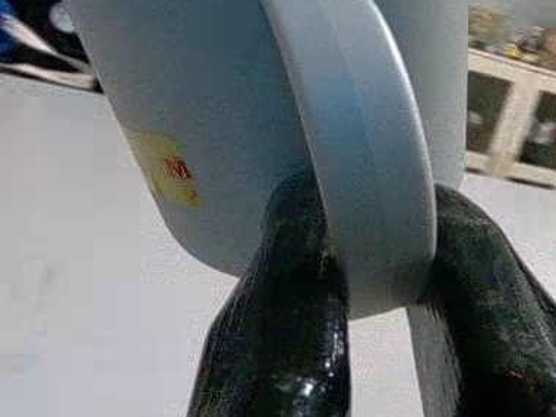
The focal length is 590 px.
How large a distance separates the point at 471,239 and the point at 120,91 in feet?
0.237

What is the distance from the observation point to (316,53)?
7.0 centimetres

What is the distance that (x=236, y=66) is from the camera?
0.093 meters

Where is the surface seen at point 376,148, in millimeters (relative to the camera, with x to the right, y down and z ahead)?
(11, -7, 67)

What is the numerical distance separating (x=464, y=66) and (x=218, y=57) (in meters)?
0.056

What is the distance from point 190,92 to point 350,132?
0.139 ft

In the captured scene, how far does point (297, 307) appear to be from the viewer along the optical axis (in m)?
0.065

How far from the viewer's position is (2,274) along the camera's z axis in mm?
304

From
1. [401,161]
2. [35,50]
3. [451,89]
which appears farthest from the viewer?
[35,50]

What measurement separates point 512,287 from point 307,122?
3.0 centimetres

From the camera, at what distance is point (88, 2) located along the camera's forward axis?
3.97 inches

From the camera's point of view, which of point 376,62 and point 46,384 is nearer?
point 376,62

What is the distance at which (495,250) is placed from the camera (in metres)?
0.071

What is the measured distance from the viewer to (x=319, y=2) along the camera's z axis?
74 mm

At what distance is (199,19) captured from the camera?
8.9 cm

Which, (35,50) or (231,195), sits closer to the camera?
(231,195)

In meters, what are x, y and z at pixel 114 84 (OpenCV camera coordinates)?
(-0.031, -0.024, 0.114)
